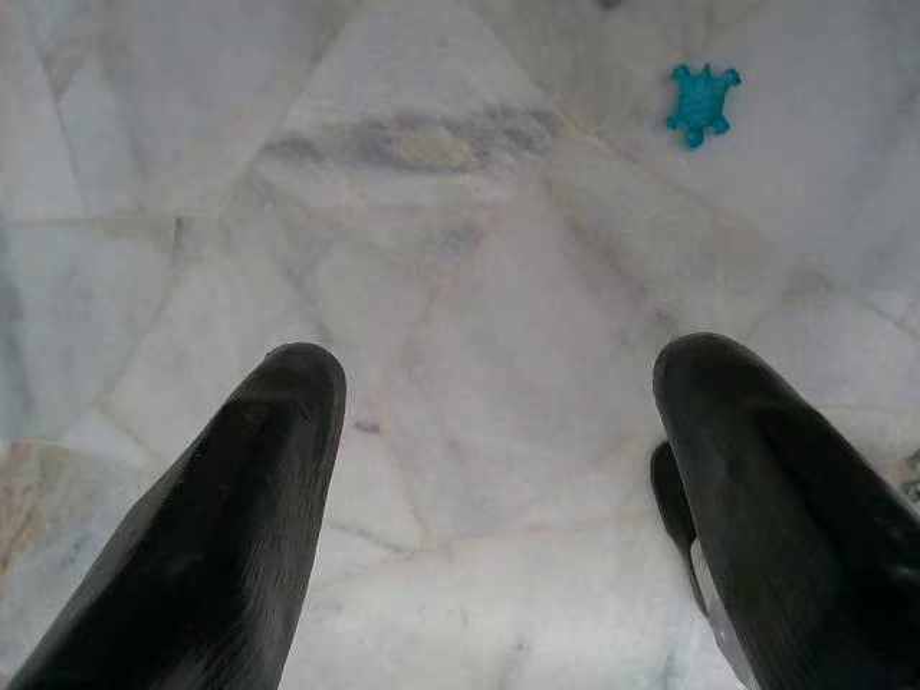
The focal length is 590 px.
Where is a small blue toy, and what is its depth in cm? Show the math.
Position in the image: (700, 92)
Edges: (690, 148), (708, 65)
Apparent size = √((708 - 690)² + (148 - 65)²) = 85 px
Real size ≈ 9.0 cm
Depth = focal length · real size / apparent size = 590 · 9.0 / 85 = 62.5 cm
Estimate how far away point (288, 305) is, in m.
0.725
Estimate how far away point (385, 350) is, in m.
0.695
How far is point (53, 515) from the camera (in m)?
0.787
